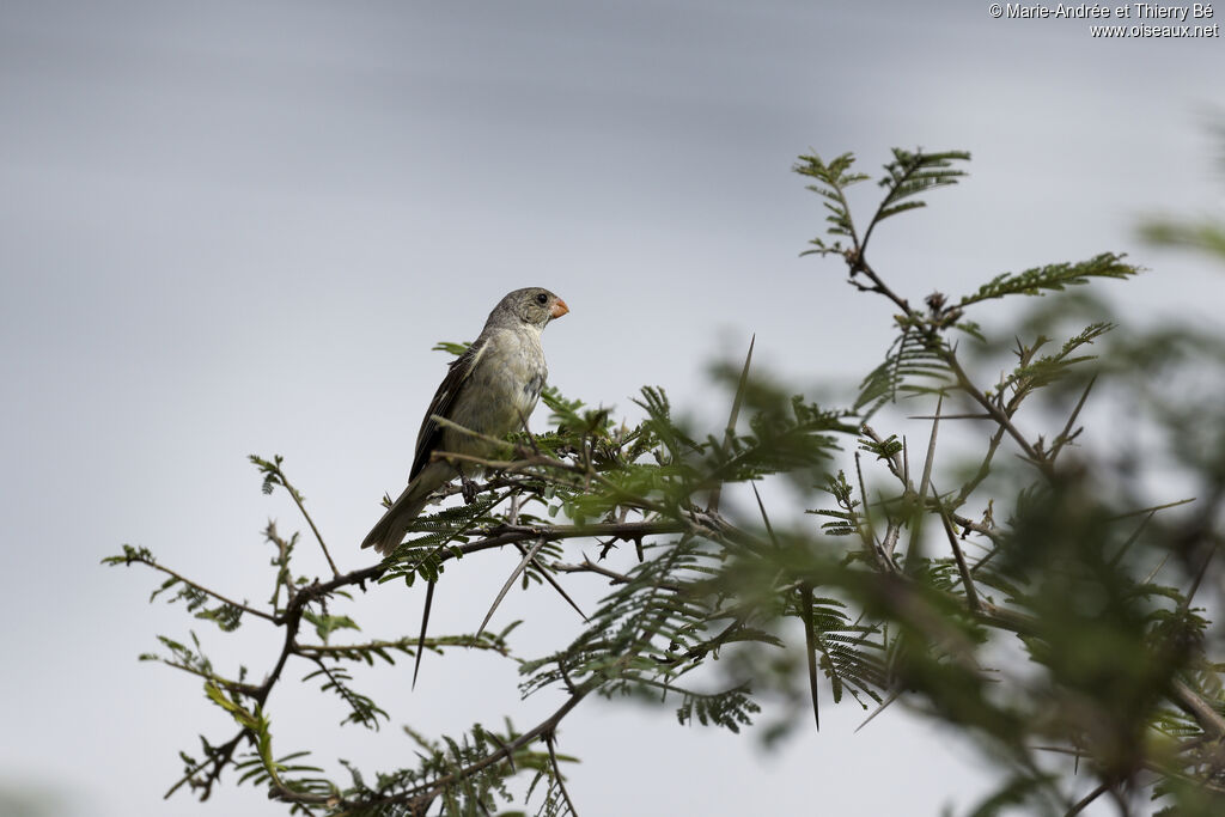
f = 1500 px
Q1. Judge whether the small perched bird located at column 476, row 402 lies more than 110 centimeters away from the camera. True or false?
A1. false

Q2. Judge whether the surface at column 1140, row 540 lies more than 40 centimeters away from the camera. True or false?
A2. false

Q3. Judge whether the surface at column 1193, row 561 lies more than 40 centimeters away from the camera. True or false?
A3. false

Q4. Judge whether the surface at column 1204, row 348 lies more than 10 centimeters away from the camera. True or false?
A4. true

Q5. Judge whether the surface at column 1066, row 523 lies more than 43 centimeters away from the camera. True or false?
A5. false

